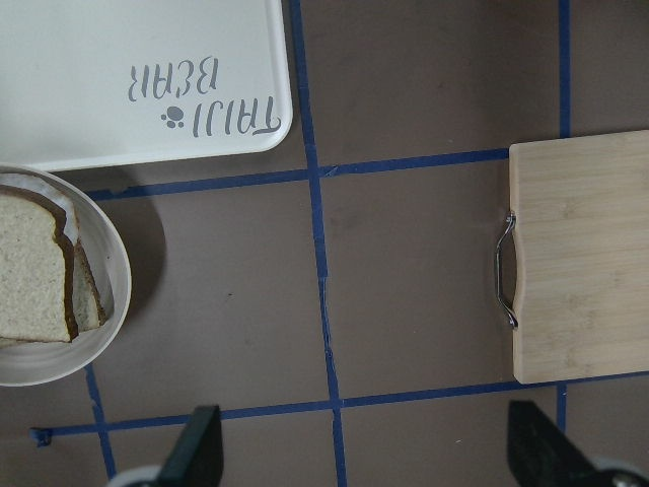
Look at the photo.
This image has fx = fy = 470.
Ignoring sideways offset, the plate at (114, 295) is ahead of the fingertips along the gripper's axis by 292 millimetres.
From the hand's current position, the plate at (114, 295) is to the left.
